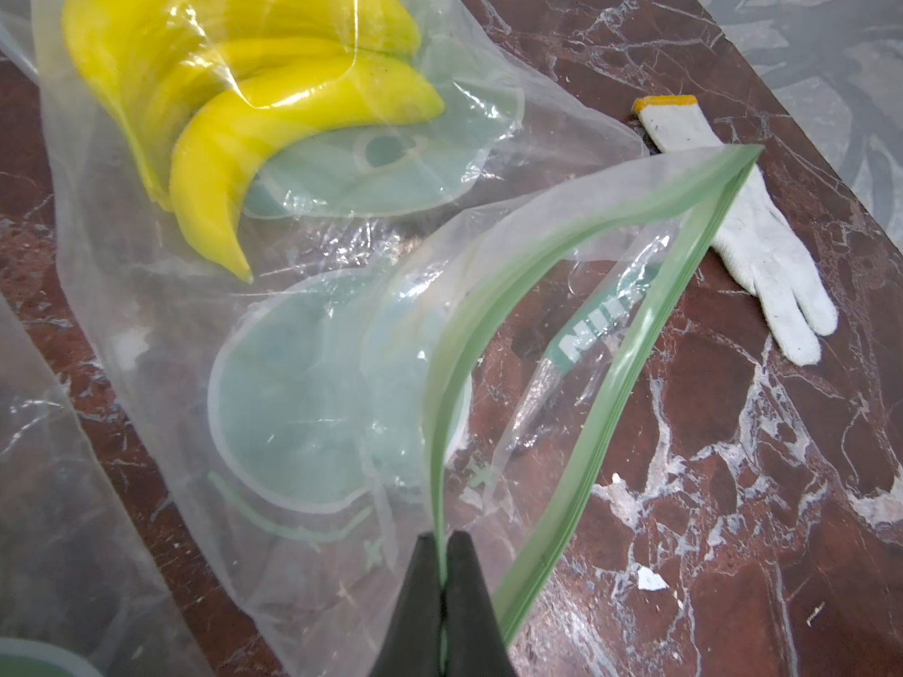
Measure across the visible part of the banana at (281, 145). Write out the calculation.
Real size ≈ 13.0 cm
Edge pixels: (183, 233), (383, 55)
Size in the image = sqrt((383 - 183)^2 + (233 - 55)^2) = 268 px
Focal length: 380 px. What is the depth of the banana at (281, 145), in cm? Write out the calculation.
Depth = focal length * real size / size in the image = 380 * 13.0 / 268 = 18.4 cm
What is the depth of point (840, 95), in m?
0.406
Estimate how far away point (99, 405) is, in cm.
14.3
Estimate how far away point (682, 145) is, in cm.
29.2
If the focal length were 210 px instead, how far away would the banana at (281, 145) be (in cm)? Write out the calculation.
Depth = focal length * real size / size in the image = 210 * 13.0 / 268 = 10.2 cm
